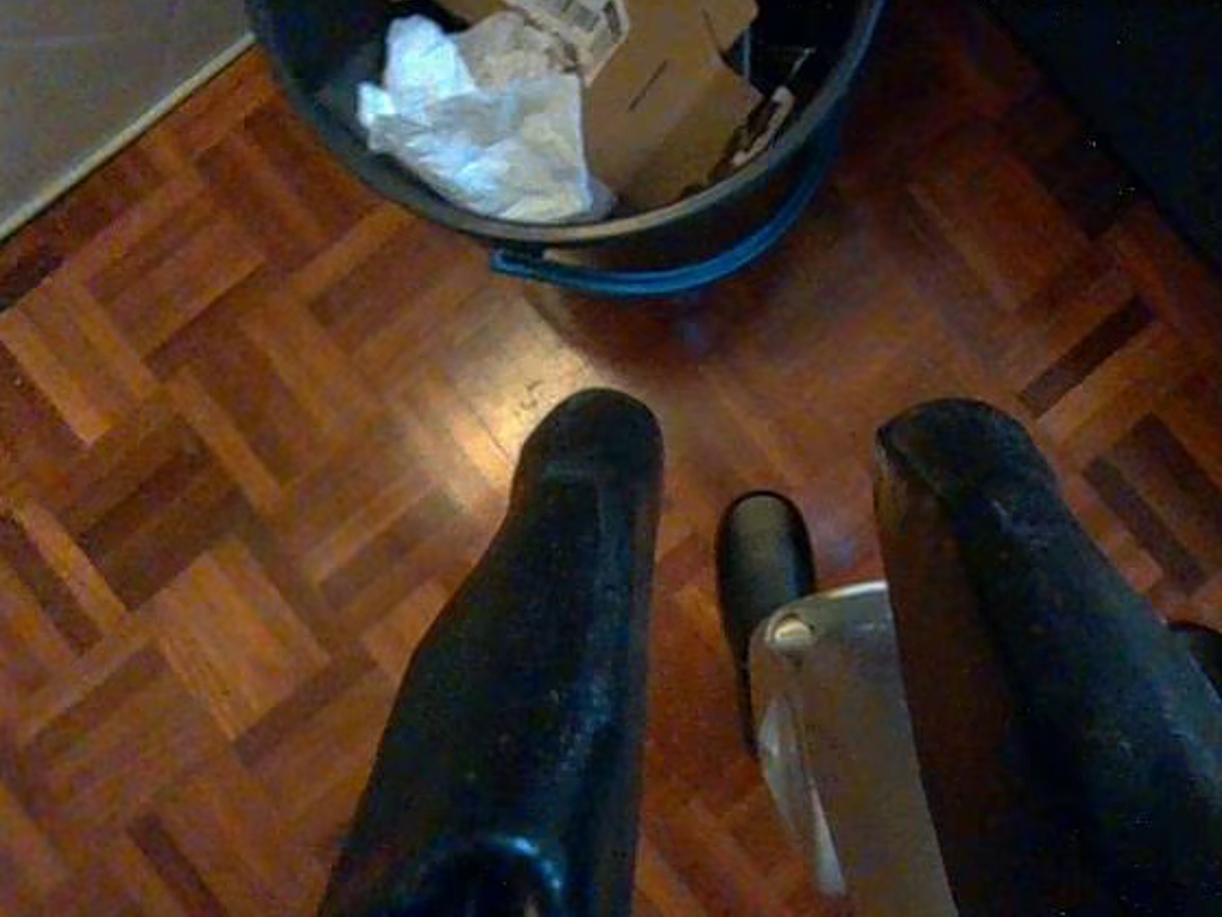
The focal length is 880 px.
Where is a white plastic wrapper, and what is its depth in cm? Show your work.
Pixel: (476, 108)
Endpoints: (363, 124), (581, 114)
Apparent size = sqrt((581 - 363)^2 + (124 - 114)^2) = 218 px
Real size: about 10.2 cm
Distance from the camera = focal length * real size / apparent size = 880 * 10.2 / 218 = 41.2 cm
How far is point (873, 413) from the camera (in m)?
0.642
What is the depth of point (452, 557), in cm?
63.5
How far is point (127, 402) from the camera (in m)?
0.648
